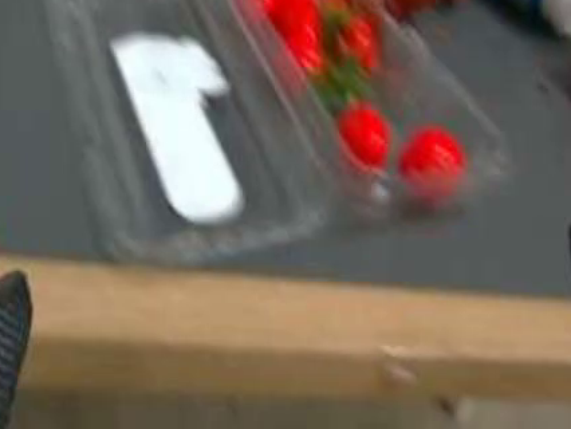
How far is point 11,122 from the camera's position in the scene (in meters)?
0.298

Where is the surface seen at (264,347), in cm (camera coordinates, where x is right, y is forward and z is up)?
(-0.8, 25.4, -3.9)

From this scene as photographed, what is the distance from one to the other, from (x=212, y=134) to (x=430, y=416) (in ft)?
3.494

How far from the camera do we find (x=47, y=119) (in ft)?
1.005

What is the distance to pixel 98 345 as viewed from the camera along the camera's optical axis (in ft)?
0.779

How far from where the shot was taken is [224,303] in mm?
263

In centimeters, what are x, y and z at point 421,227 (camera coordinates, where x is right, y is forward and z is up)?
(6.7, 32.9, -0.5)

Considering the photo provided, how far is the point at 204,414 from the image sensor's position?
113.1 centimetres

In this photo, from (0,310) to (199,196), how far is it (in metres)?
0.192

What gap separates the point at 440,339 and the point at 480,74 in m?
0.227

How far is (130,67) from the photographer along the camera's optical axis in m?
0.347

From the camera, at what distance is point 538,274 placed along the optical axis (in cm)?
33.2

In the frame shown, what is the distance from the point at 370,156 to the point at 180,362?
0.130 metres

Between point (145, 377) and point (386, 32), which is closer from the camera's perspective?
point (145, 377)

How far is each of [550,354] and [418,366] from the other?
0.066 m

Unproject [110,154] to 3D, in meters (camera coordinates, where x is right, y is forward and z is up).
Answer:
(-0.081, 0.297, 0.021)

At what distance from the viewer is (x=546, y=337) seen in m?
0.303

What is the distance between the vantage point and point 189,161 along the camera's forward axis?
305 mm

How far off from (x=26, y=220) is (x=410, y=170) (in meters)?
0.173

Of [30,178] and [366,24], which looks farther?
[366,24]
